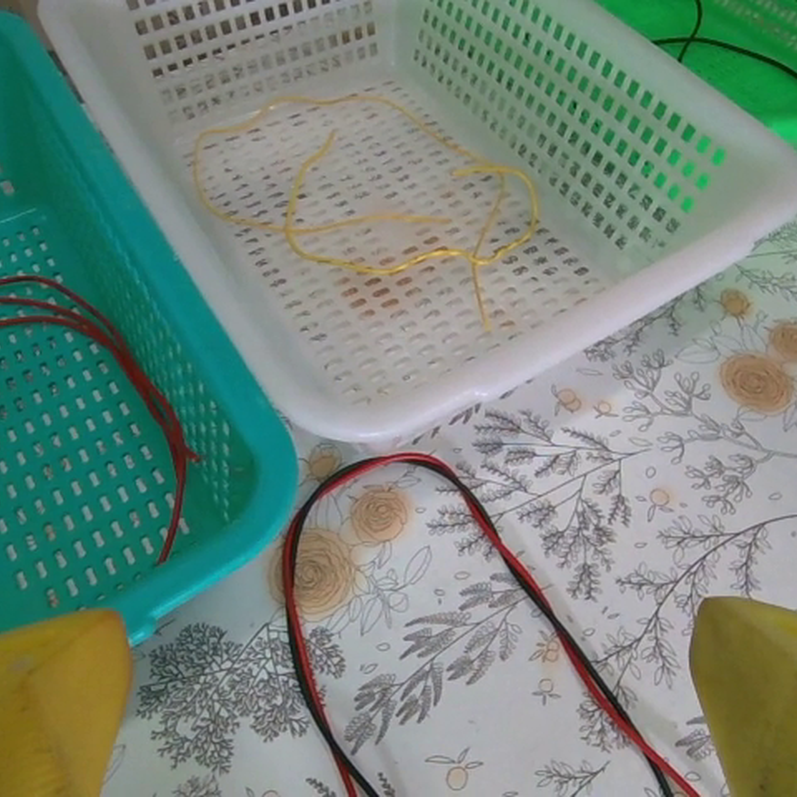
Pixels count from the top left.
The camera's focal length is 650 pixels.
**In a 1x2 grid whose cells are indexed by decreasing x, which cell contains the teal basket at <17, 485>, column 1 or column 0?**
column 1

**Does hugging the right side of the frame give less or more clearance from the teal basket at <17, 485> than hugging the left side?**
more

